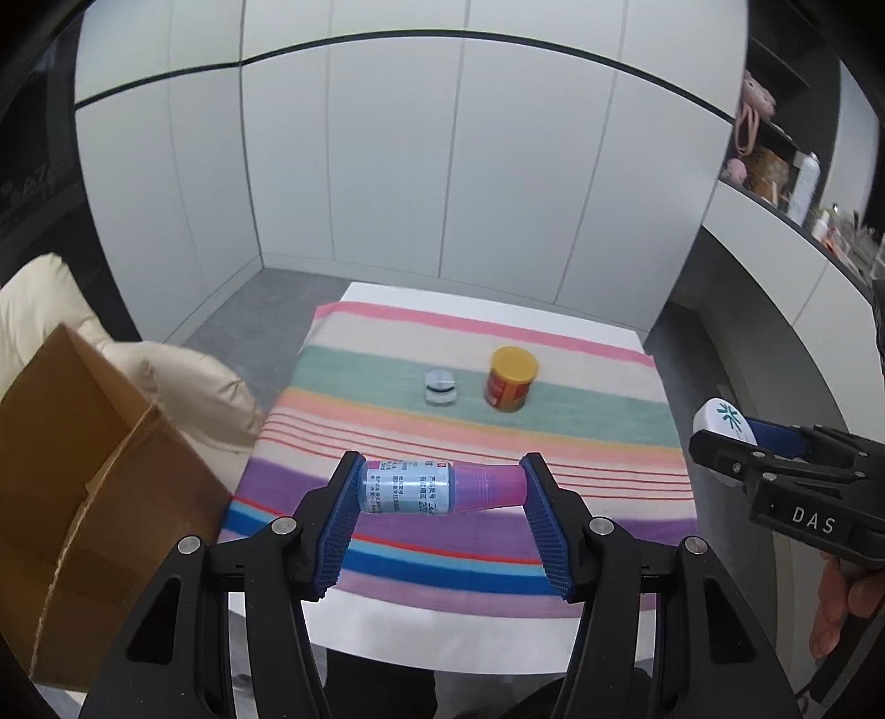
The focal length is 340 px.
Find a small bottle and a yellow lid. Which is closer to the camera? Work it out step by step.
Small bottle: at (404, 485), depth ≈ 10.2 cm
Yellow lid: at (514, 365), depth ≈ 39.0 cm
Compare the depths: 10.2 < 39.0
Answer: small bottle
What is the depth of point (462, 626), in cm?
24.5
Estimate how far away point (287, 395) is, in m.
0.404
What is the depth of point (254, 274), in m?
1.427
